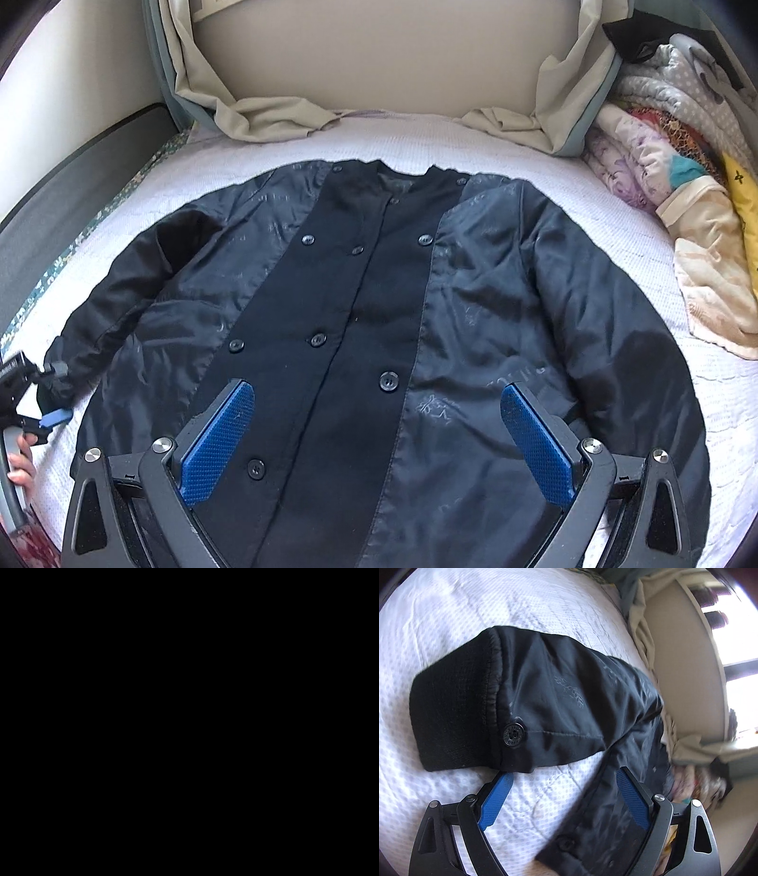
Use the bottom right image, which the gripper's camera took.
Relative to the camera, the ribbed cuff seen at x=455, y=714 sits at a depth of 0.07 m.
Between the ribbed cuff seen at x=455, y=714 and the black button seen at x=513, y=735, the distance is 0.04 m.
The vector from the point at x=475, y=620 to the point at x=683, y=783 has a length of 1.15 m.
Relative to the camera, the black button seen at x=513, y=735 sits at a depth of 0.08 m.
